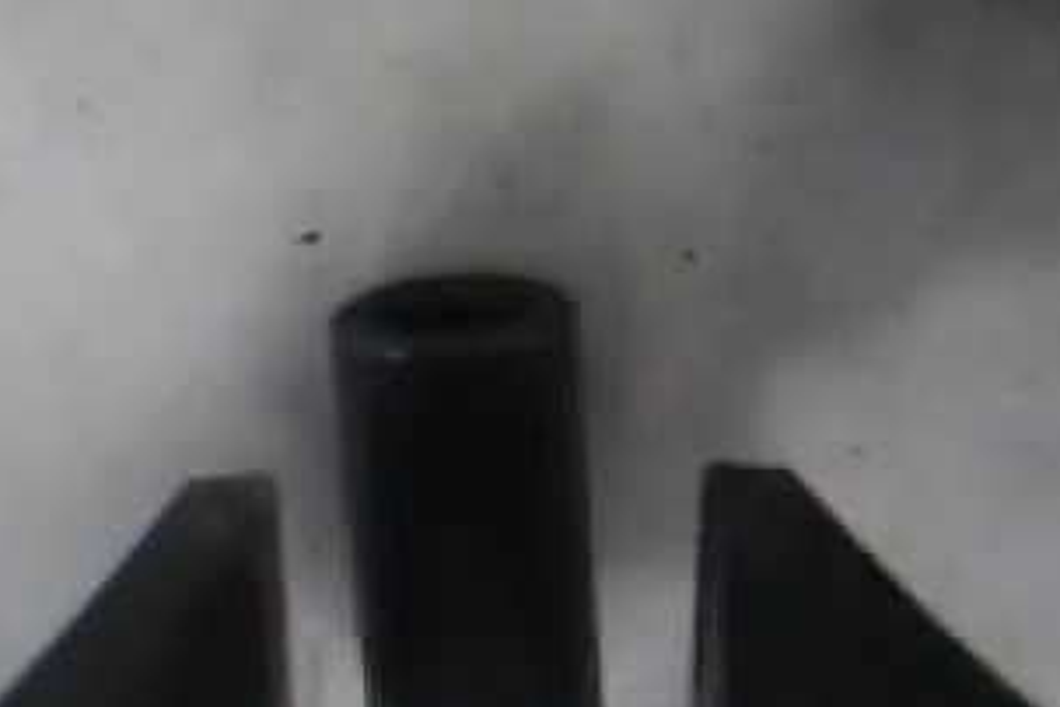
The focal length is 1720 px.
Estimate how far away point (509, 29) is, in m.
0.13
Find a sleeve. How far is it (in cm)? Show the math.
Location: (470, 544)
Endpoints: (351, 549), (588, 532)
Size in the image = √((588 - 351)² + (549 - 532)²) = 238 px
Actual size ≈ 1.8 cm
Depth = focal length × actual size / size in the image = 1720 × 1.8 / 238 = 13.0 cm
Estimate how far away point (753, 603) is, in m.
0.10
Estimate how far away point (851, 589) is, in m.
0.10
